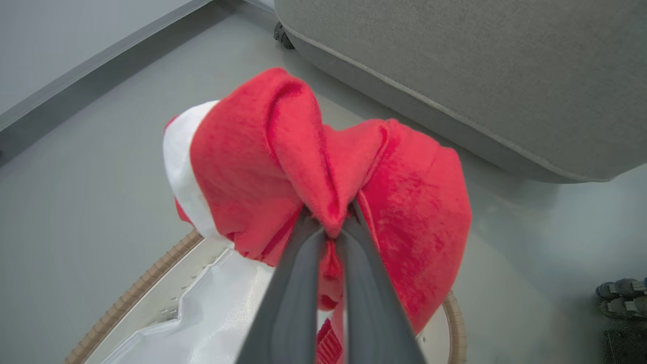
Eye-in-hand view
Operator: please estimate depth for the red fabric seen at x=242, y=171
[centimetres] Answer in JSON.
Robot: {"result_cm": 9.1}
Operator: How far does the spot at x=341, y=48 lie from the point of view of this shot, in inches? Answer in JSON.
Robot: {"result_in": 14.3}
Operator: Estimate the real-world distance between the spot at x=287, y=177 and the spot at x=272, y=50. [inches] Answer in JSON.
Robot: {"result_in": 21.8}
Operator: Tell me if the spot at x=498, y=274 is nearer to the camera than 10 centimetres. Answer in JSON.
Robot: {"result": false}
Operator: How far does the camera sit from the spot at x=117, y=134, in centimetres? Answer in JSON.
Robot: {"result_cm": 42.8}
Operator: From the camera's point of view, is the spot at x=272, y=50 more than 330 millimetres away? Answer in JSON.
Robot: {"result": true}
